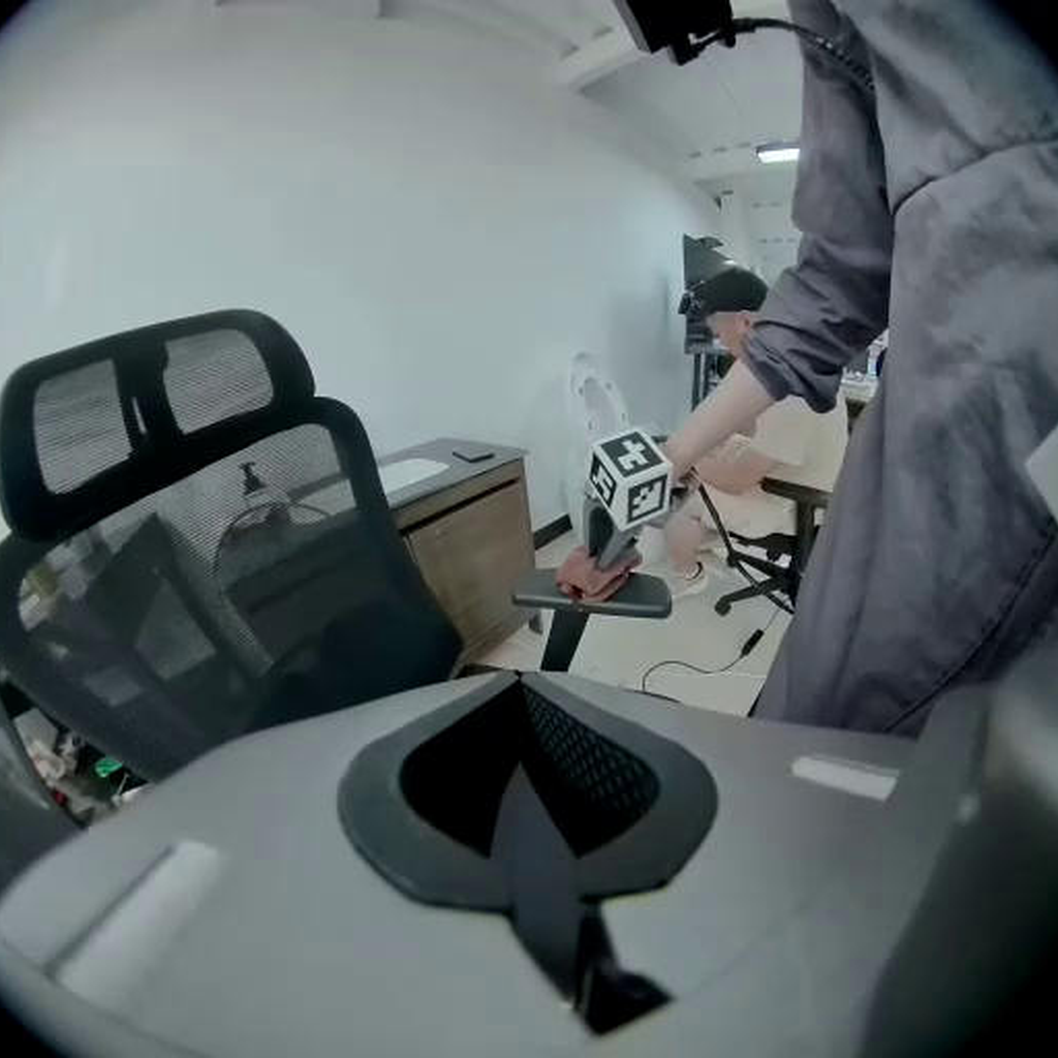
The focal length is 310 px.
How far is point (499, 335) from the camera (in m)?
1.20
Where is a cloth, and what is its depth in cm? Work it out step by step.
Pixel: (581, 579)
Edges: (559, 573), (627, 576)
Size in the image = √((627 - 559)² + (576 - 573)²) = 68 px
True size ≈ 10.2 cm
Depth = focal length × true size / size in the image = 310 × 10.2 / 68 = 46.5 cm
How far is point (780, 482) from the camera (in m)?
0.79
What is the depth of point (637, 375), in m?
1.83
